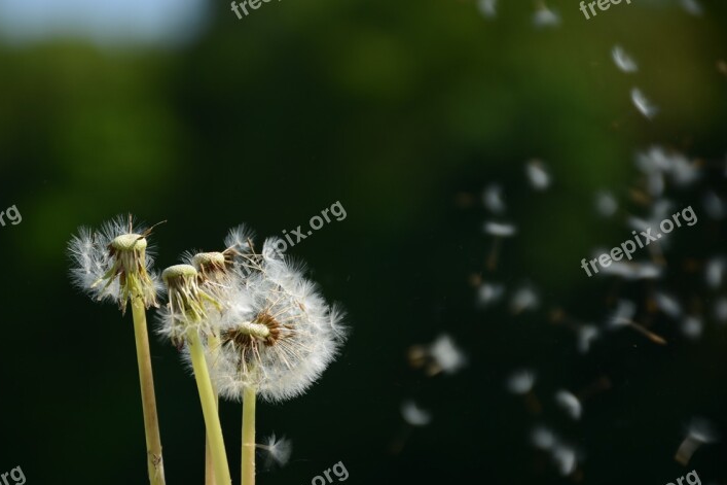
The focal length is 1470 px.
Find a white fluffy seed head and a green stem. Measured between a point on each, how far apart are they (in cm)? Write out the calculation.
White fluffy seed head: pixel (275, 332), depth ~ 45.2 cm
Green stem: pixel (151, 428), depth ~ 42.4 cm
Gap across the image ~ 4.4 cm
Depth gap = 45.2 - 42.4 = 2.8 cm
Straight-line distance = sqrt(gap across the image**2 + depth gap**2) = sqrt(4.4**2 + 2.8**2) = 5.2 cm
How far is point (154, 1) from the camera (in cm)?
63.3
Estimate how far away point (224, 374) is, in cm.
44.5
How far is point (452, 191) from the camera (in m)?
0.628
